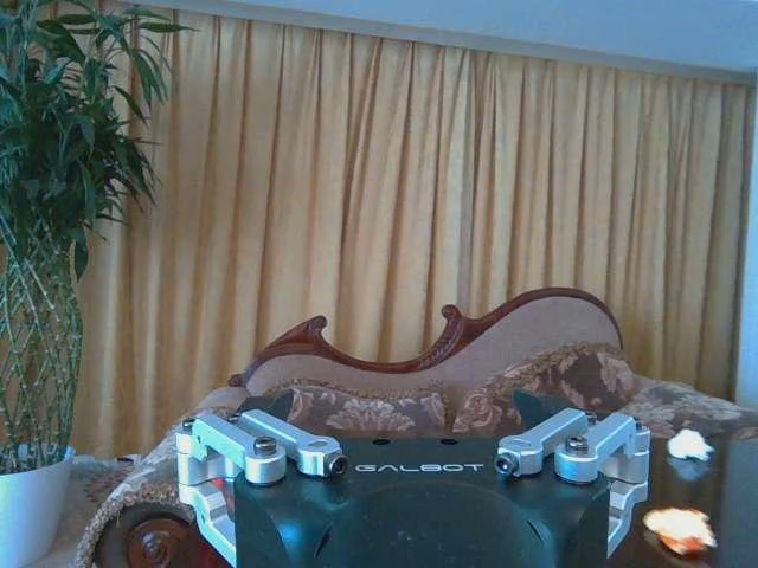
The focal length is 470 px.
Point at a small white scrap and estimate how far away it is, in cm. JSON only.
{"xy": [688, 444], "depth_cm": 75.2}
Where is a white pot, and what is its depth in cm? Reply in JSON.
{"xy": [32, 496], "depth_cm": 161.6}
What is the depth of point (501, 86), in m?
2.589
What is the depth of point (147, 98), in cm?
206.1
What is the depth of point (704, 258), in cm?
276.7
